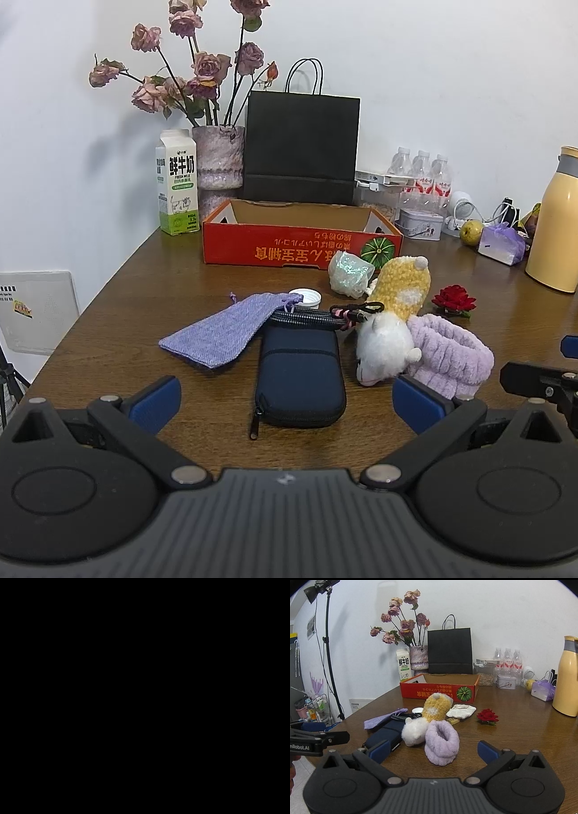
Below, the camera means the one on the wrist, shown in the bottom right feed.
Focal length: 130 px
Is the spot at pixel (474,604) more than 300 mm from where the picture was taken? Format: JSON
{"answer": true}

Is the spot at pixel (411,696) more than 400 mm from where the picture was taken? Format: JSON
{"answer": true}

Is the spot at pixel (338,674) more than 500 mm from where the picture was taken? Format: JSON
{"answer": true}

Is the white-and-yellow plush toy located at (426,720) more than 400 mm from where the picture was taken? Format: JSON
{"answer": false}

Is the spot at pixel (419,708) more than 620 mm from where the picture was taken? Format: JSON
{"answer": false}

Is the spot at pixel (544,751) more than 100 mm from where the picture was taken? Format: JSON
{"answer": true}

